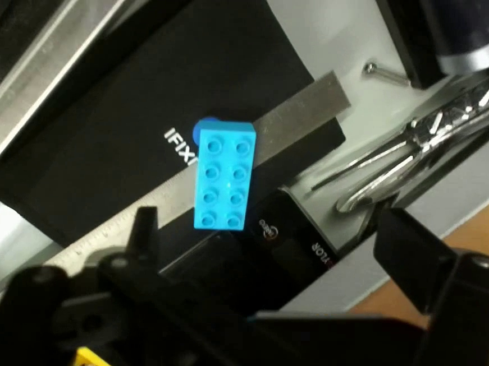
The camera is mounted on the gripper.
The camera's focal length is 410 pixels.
The width across the blue lego brick @ (227, 149) works out to 1.2 inches.
The true length of the blue lego brick @ (227, 149), not its pixel size, is 2.5 inches.
The camera is separated from the blue lego brick @ (227, 149) by 8.9 inches.
